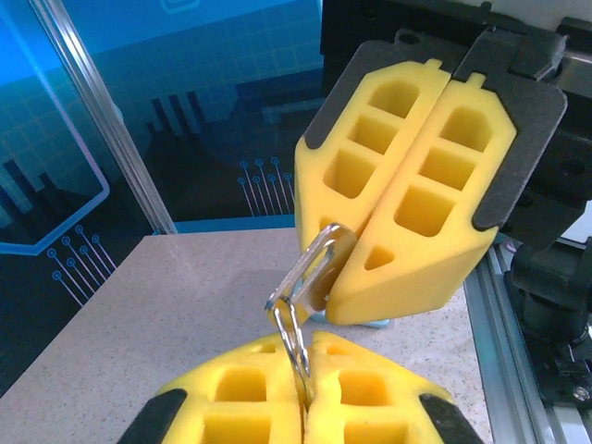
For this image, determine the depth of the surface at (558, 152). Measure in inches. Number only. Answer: 4
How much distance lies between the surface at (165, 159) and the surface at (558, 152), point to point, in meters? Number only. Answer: 0.82
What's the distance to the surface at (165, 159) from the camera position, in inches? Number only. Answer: 33
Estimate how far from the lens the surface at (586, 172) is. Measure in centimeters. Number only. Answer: 11
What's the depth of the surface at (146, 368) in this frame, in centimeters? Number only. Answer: 55
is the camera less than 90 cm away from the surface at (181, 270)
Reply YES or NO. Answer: YES
